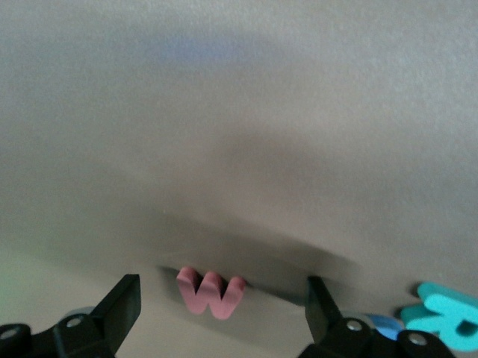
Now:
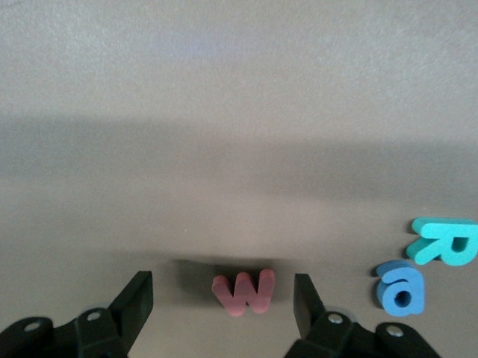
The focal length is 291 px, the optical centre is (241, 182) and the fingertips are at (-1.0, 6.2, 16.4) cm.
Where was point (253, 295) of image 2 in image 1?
[217, 299]
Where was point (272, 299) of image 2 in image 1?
[236, 308]
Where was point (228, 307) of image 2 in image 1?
[188, 303]
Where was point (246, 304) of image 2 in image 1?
[207, 306]
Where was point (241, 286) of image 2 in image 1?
[207, 287]
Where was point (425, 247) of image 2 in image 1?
[424, 317]
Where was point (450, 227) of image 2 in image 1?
[462, 307]
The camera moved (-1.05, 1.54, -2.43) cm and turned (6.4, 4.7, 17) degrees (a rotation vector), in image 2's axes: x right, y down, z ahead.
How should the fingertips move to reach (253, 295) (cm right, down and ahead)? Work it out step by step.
Same point in image 1: (217, 299)
Lens distortion: small
Without the rotation = (217, 299) rotated by (-6.4, -4.7, -17) degrees = (234, 345)
Parallax in y = 345 - 295 = 50 px
Pixels from centre = 345 - 182 = 163 px
Depth = (focal length * move down - pixels from centre * move ahead) / parallax = (291 * 1.54 - 163 * (-2.43)) / 50 = (448.14 - (-396.09)) / 50 = 844.23 / 50 = 16.9 cm
Right of the camera = (x - centre x) * depth / focal length = (253 - 241) * 16.9 / 291 = 0.7 cm
Down from the camera = (y - centre y) * depth / focal length = (295 - 182) * 16.9 / 291 = 6.6 cm
From the fingertips = (right, down, depth) - fingertips = (0.7, 6.6, 16.9) - (-1.0, 6.2, 16.4) = (1.7, 0.4, 0.5) cm
Would closing now pinch that exact spot? yes
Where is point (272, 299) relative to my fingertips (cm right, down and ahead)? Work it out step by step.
Same point in image 1: (236, 308)
Lens distortion: small
Without the rotation = (236, 308) rotated by (-6.4, -4.7, -17) degrees = (256, 347)
Parallax in y = 347 - 299 = 48 px
Pixels from centre = 347 - 182 = 165 px
Depth = (focal length * move down - pixels from centre * move ahead) / parallax = (291 * 1.54 - 165 * (-2.43)) / 48 = (448.14 - (-400.95)) / 48 = 849.09 / 48 = 17.7 cm
Right of the camera = (x - centre x) * depth / focal length = (272 - 241) * 17.7 / 291 = 1.9 cm
Down from the camera = (y - centre y) * depth / focal length = (299 - 182) * 17.7 / 291 = 7.1 cm
From the fingertips = (right, down, depth) - fingertips = (1.9, 7.1, 17.7) - (-1.0, 6.2, 16.4) = (2.9, 0.9, 1.3) cm
Would closing now pinch that exact spot? maybe
